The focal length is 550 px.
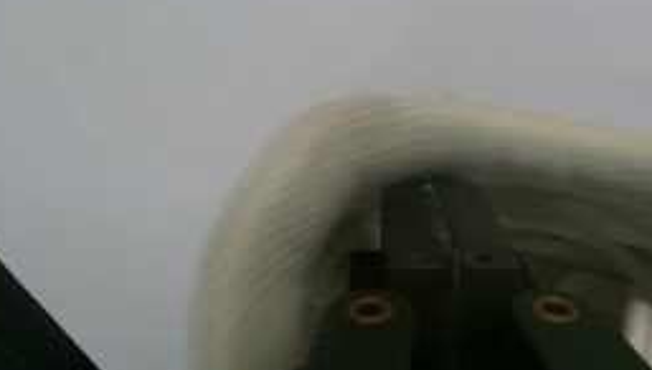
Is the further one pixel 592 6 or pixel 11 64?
pixel 11 64

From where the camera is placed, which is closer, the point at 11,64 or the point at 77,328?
the point at 77,328

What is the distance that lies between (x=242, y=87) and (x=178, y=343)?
0.088 m

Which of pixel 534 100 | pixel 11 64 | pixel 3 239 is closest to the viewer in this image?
pixel 534 100

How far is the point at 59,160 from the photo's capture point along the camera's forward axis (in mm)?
204

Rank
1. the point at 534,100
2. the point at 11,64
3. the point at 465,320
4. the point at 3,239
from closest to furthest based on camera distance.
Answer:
the point at 465,320 < the point at 534,100 < the point at 3,239 < the point at 11,64

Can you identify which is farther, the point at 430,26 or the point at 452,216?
the point at 430,26

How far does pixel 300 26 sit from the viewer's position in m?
0.201

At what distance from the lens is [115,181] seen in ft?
0.647

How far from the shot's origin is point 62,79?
0.704ft

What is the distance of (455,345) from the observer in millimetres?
77

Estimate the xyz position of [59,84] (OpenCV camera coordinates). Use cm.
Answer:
(-9.8, -3.7, 21.4)

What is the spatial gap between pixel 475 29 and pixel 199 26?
0.332 ft

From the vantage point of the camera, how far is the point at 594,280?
150 mm

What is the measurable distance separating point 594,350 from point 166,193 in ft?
0.516

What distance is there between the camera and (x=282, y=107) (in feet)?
0.632

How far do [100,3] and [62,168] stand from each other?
67 mm

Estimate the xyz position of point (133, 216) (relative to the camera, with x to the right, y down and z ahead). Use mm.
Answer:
(-64, 11, 192)

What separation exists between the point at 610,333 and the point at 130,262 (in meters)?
0.158

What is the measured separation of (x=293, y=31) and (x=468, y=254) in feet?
0.467

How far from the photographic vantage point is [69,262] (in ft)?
0.629

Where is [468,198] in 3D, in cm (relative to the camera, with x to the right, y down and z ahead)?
(2.7, 0.3, 10.2)

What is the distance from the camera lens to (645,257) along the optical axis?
5.59 inches
